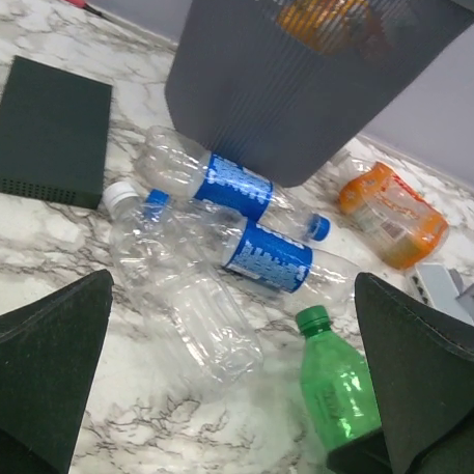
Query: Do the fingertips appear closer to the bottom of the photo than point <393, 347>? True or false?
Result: false
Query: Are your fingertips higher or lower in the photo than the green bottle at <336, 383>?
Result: higher
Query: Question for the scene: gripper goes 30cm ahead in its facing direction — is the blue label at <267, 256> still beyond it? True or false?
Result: false
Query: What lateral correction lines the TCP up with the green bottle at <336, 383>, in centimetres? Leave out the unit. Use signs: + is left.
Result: -7.3
